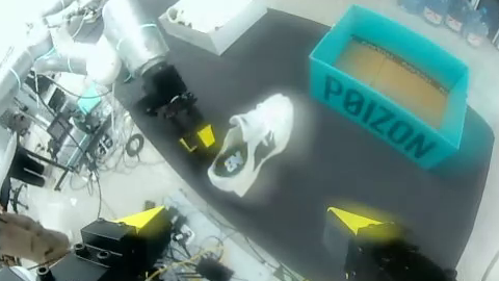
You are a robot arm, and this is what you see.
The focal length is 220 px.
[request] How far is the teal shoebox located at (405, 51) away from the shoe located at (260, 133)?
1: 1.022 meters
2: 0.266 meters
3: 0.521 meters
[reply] 3
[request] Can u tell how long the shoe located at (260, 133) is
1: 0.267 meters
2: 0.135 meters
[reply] 1
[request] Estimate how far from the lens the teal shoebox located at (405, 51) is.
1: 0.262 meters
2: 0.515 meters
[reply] 2
